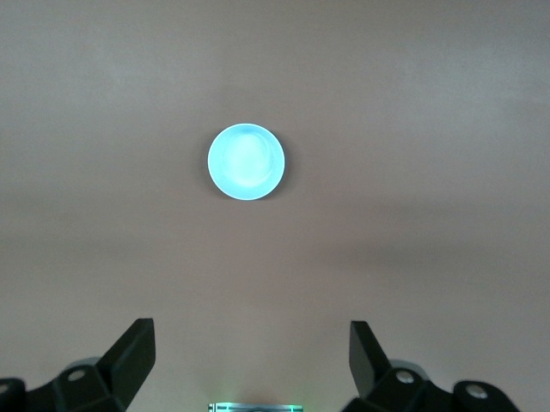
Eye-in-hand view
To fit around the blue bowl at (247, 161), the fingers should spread 12.2 centimetres.
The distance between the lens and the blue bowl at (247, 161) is 56.1 centimetres.
